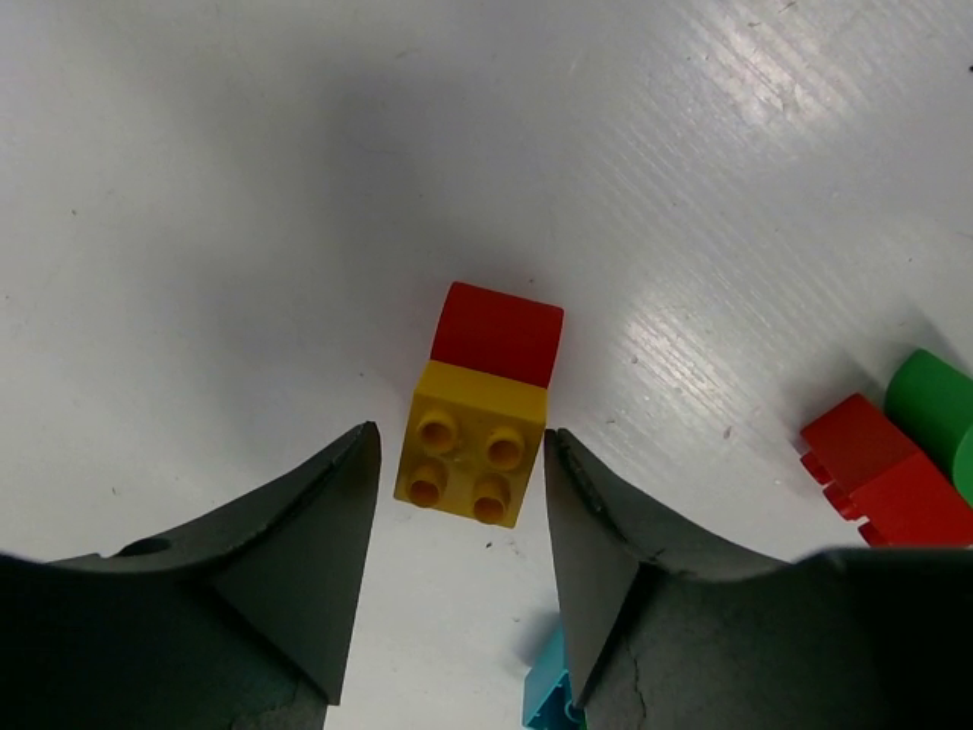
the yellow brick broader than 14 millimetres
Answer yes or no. Yes.
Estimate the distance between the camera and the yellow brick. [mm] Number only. 131
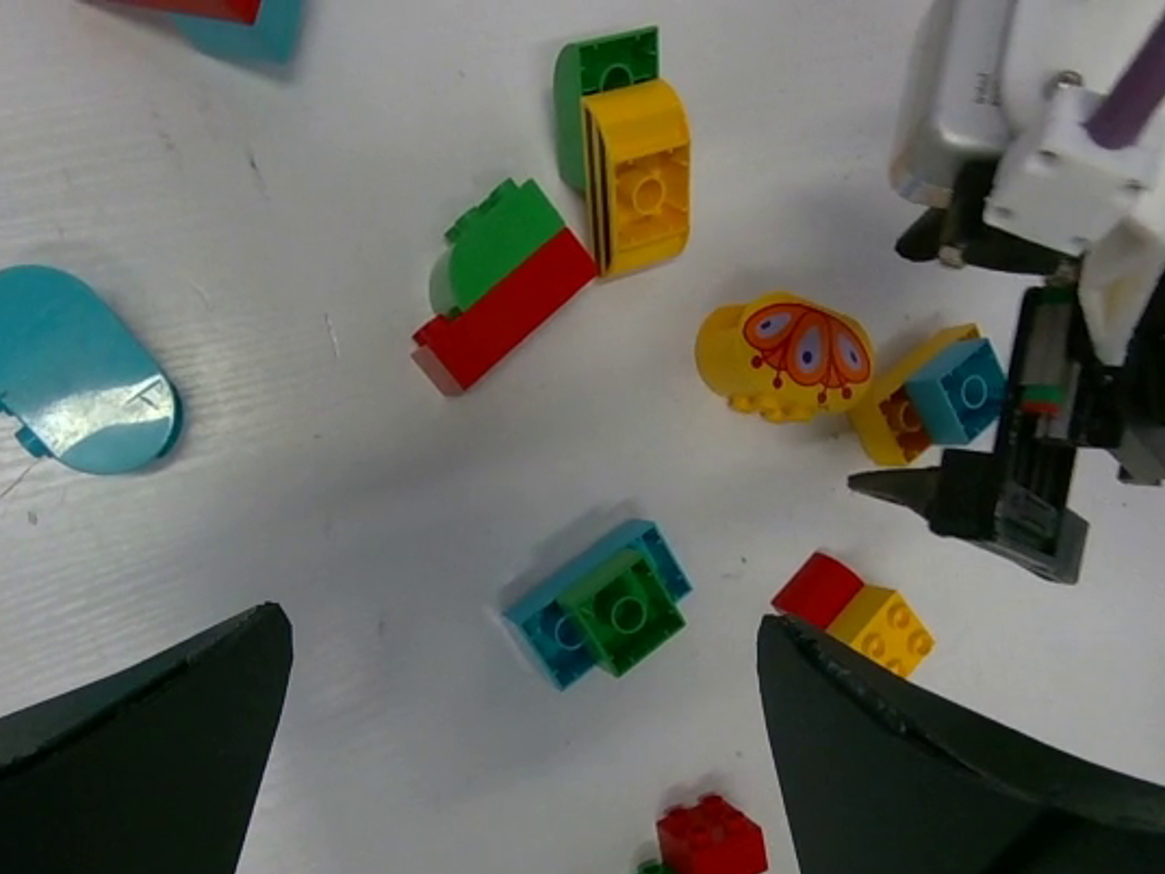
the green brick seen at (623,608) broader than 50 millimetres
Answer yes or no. No.
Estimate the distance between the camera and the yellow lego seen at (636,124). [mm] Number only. 277
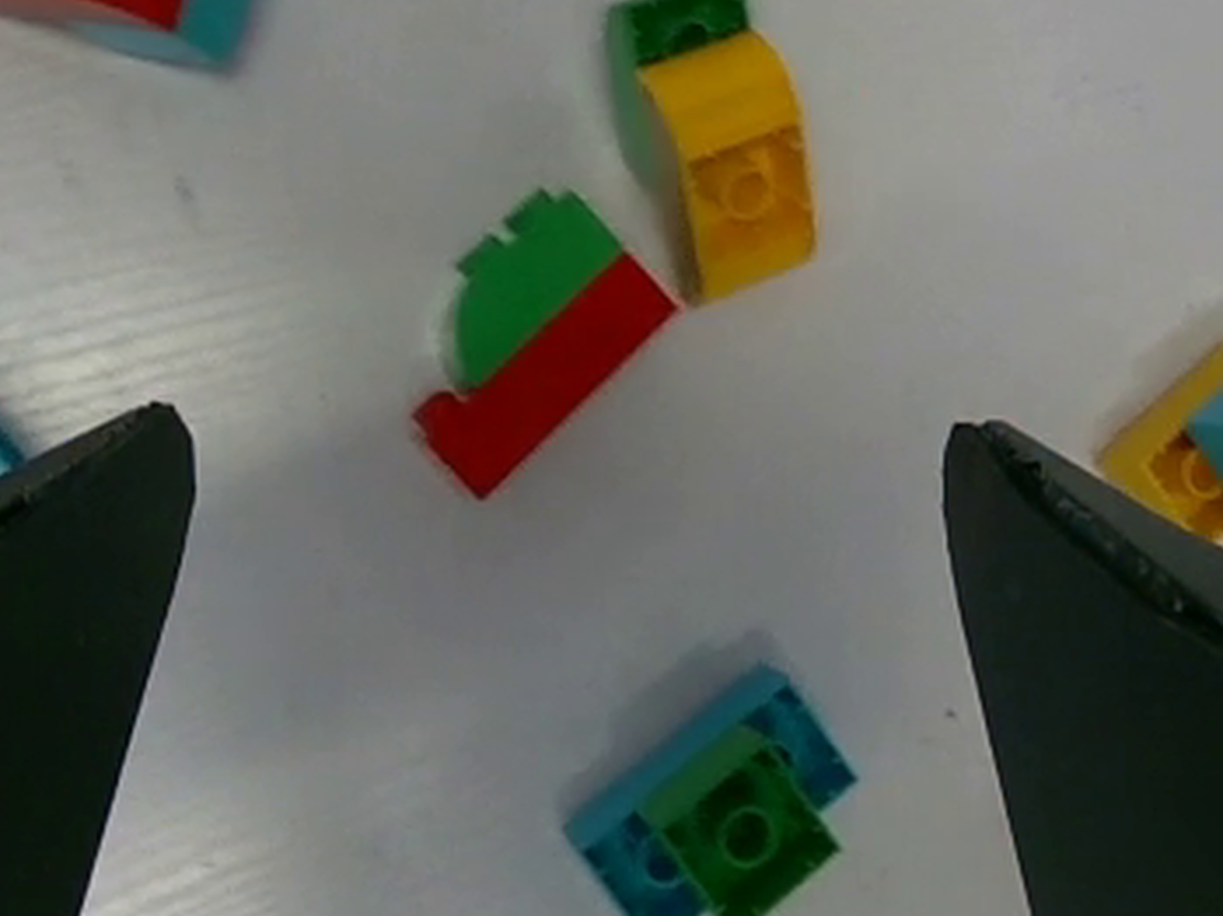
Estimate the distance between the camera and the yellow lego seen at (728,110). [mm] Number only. 312
